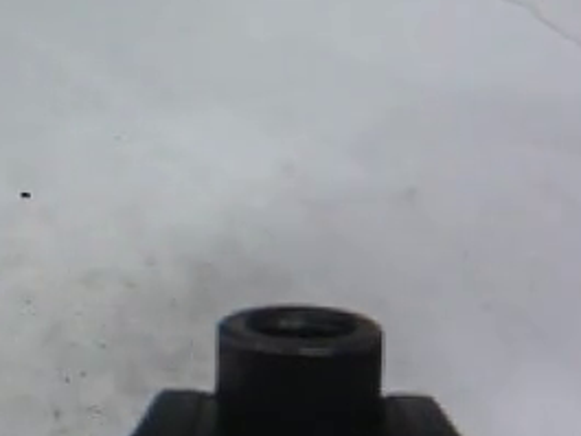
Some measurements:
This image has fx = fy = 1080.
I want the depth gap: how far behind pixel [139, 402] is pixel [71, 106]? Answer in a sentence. Depth-wise, pixel [71, 106] exceeds pixel [139, 402] by 13.7 cm.
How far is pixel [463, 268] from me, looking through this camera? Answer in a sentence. Measured from the camera, pixel [463, 268] is 53.2 cm away.
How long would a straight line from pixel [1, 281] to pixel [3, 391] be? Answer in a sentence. Taking depth into account, pixel [1, 281] and pixel [3, 391] are 5.7 cm apart.
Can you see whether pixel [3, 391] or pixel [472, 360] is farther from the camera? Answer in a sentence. Between pixel [3, 391] and pixel [472, 360], the greater distance from the camera belongs to pixel [472, 360].
